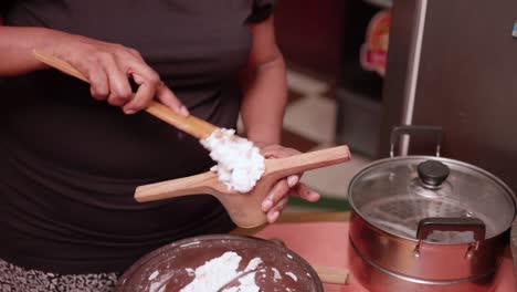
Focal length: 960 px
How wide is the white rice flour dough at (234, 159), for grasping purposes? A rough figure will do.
0.05 m.
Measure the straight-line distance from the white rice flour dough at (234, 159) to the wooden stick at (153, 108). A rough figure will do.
0.12 m.
